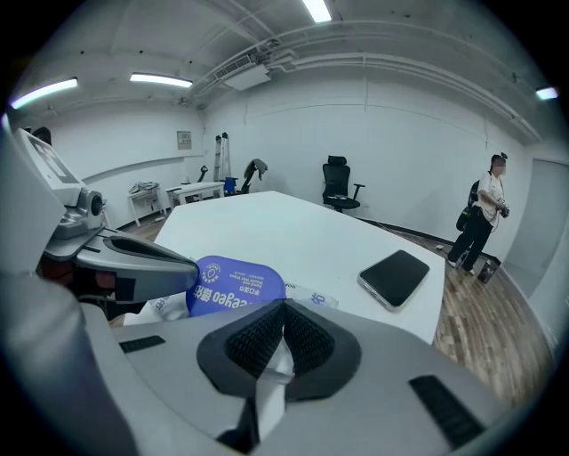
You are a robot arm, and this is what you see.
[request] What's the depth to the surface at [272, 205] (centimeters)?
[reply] 56 centimeters
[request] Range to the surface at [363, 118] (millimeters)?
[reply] 1642 millimeters
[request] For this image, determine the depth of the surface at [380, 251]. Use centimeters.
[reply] 26 centimeters
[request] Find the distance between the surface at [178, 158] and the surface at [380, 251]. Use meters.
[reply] 4.43 meters
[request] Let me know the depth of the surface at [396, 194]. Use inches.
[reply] 74 inches
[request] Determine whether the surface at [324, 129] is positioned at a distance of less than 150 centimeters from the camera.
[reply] no
